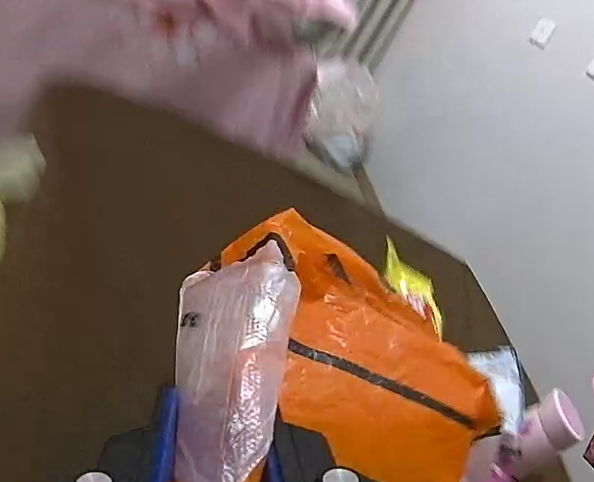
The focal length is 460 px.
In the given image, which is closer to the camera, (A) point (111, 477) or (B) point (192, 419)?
(A) point (111, 477)

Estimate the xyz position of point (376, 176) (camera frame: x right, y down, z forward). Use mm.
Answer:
(333, -267, 1862)

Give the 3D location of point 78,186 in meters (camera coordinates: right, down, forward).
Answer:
(-0.132, -0.036, 0.256)

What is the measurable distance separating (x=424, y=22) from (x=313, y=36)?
1.752 m

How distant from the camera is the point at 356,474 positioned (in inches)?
3.04

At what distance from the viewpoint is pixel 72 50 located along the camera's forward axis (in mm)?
427

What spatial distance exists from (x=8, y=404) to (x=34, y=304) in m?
0.052

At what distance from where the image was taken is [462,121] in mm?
1450

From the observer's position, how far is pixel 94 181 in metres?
0.269

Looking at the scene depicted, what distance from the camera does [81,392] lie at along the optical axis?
16.5 centimetres

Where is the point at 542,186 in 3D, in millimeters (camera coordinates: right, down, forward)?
(636, -150, 1057)

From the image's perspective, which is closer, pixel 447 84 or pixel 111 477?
pixel 111 477

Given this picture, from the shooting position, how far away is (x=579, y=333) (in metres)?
0.824

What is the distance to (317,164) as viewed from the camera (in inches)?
74.41

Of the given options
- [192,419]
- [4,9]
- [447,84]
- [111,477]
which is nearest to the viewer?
[111,477]

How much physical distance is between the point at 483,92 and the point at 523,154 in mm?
343

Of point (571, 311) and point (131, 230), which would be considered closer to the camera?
point (131, 230)

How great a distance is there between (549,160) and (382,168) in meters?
0.846

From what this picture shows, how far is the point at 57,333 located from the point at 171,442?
0.387 feet

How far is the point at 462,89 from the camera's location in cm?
149.9

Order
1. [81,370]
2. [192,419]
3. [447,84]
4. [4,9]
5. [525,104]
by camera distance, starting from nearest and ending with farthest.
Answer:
[192,419] < [81,370] < [4,9] < [525,104] < [447,84]

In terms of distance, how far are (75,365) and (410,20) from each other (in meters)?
2.279

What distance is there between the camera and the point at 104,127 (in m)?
0.325
